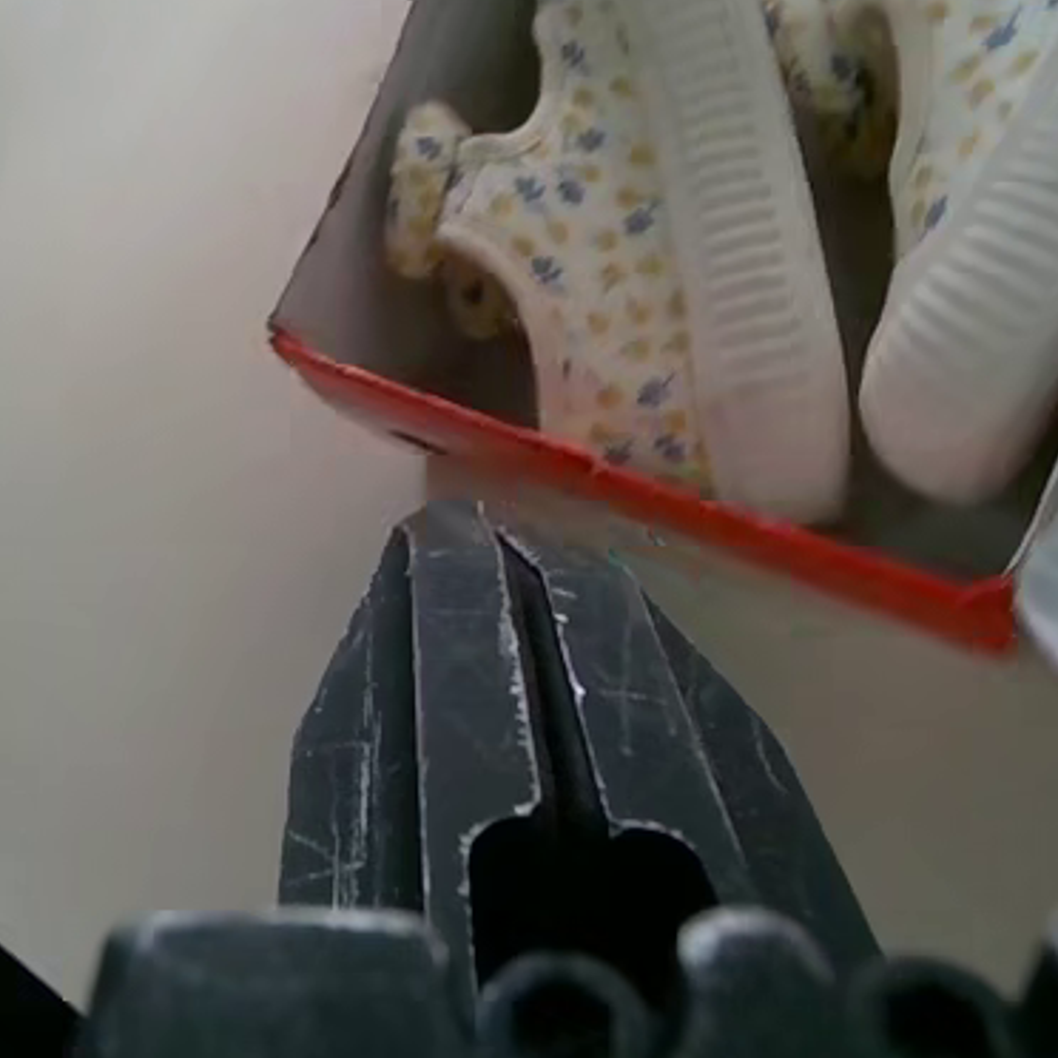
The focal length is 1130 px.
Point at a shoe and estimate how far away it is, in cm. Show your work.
Location: (644, 231)
Edge pixels: (389, 224), (794, 145)
Apparent size = sqrt((794 - 389)^2 + (224 - 145)^2) = 413 px
Real size: about 8.4 cm
Depth = focal length * real size / apparent size = 1130 * 8.4 / 413 = 23.0 cm
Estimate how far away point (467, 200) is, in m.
0.23
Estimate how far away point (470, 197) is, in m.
0.23
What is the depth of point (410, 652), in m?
0.07
